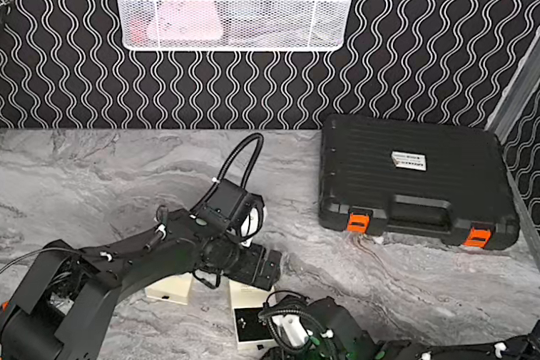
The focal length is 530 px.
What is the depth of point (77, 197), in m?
1.120
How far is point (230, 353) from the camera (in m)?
0.903
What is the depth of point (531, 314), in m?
0.952
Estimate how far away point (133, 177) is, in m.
1.151
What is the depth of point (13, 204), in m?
1.106
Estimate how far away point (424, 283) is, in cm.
99.4
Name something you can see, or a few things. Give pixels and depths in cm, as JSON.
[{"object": "black plastic tool case", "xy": [377, 177], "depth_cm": 106.5}, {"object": "pink triangular card", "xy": [191, 13], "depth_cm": 87.8}]
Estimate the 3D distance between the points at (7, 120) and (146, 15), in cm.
55.2
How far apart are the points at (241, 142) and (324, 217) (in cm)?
32.7
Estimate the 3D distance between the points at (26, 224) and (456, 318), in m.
0.835
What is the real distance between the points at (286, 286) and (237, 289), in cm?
10.8
